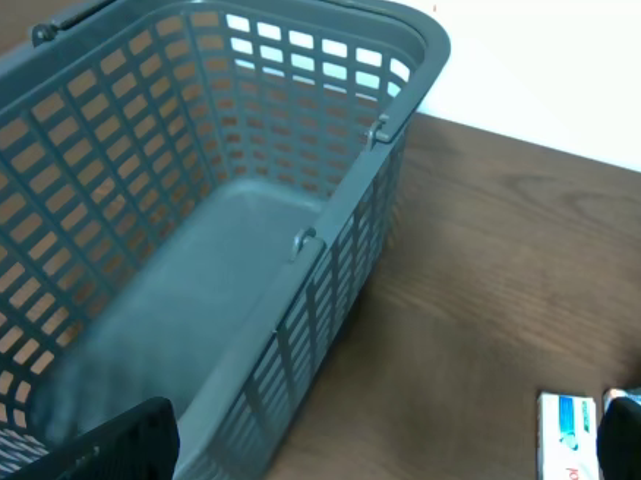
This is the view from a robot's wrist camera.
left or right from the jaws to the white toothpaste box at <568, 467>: right
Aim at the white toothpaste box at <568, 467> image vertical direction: down
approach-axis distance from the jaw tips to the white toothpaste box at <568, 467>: 0.227 m
